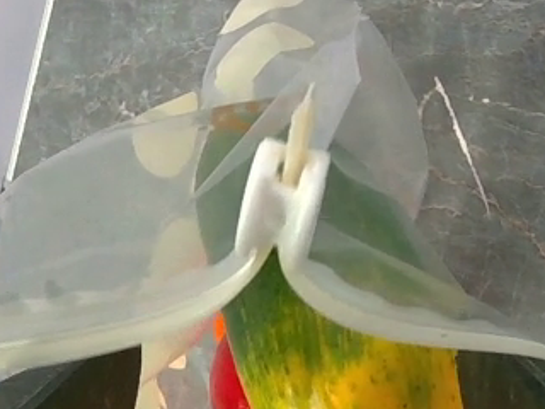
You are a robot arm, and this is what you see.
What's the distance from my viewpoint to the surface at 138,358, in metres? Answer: 0.149 meters
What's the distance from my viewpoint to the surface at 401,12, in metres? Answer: 0.318 meters
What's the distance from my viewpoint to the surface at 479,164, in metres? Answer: 0.290 meters
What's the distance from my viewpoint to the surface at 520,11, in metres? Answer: 0.278 meters
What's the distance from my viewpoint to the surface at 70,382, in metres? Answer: 0.105 meters
